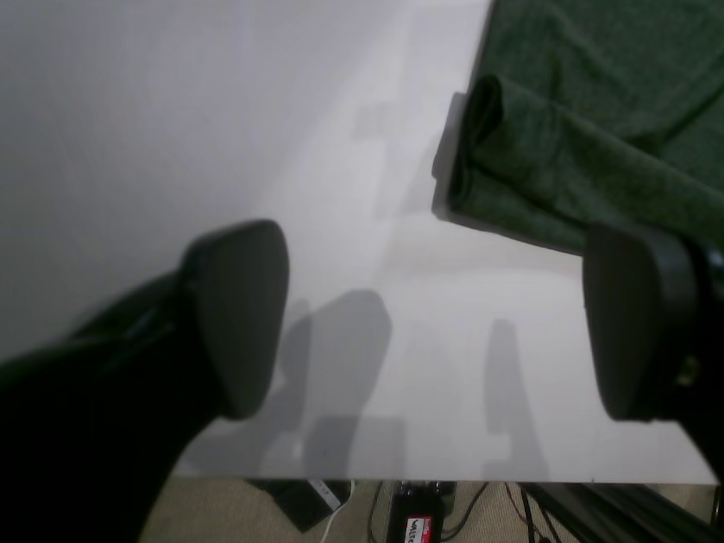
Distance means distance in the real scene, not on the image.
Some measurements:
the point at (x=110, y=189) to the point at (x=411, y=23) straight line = 12.8cm
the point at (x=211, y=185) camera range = 18.1cm
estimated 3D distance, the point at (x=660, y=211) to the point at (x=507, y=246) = 8.2cm
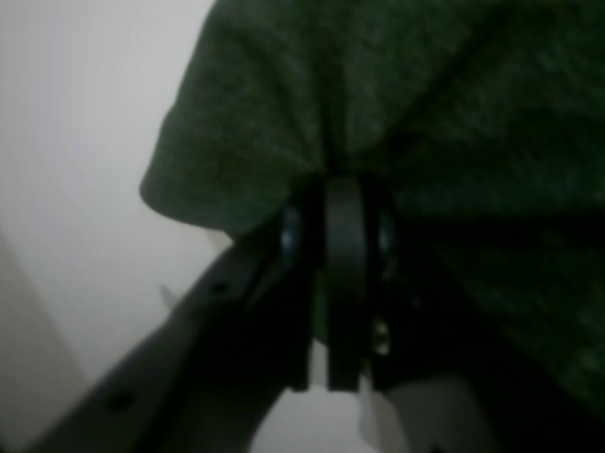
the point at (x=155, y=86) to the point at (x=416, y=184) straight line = 7.1cm
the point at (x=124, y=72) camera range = 13.4cm
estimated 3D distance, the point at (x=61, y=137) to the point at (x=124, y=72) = 4.7cm
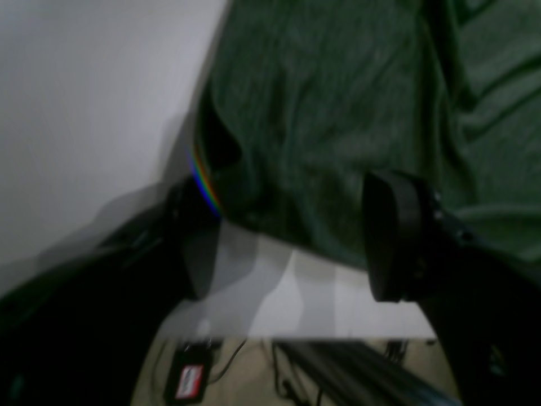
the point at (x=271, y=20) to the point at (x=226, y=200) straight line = 7.3cm
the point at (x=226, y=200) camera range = 12.1cm
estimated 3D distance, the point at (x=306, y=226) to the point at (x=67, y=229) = 8.7cm
